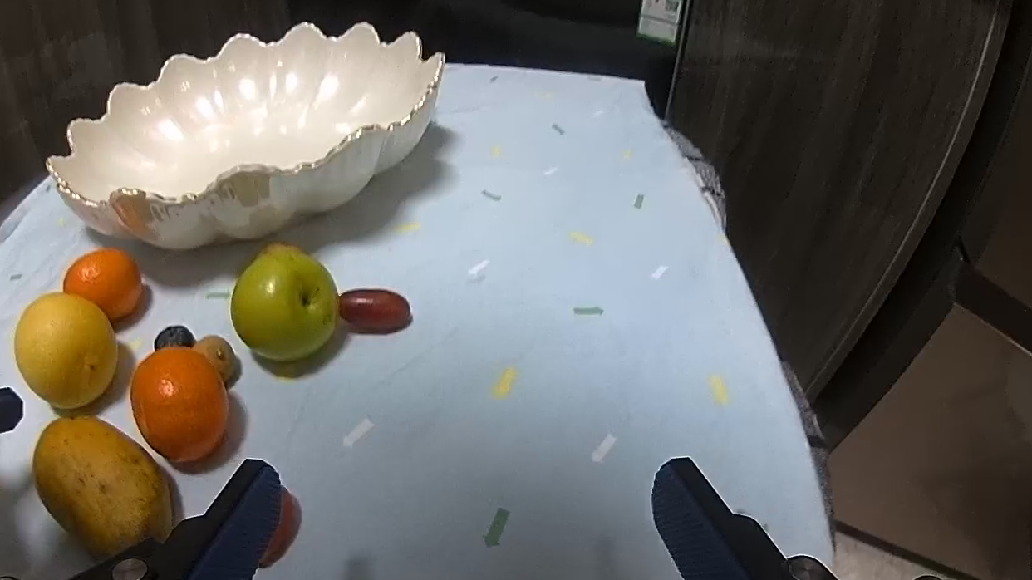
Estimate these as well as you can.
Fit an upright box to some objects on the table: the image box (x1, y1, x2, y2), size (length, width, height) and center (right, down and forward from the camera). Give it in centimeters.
- orange fruit: [130, 347, 229, 462], [3.6, 3.6, 3.9], [-12.3, 4.8, 16.1] cm
- green apple: [230, 243, 338, 362], [4.0, 3.6, 4.3], [-9.5, 1.2, 20.0] cm

